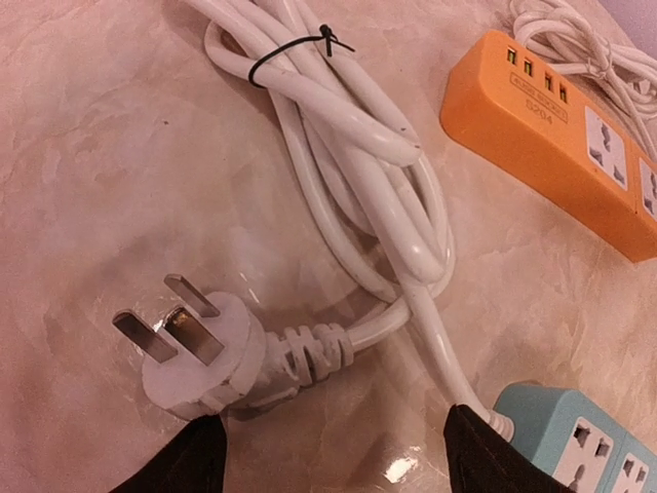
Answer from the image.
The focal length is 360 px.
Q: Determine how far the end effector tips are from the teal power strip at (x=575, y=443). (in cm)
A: 8.7 centimeters.
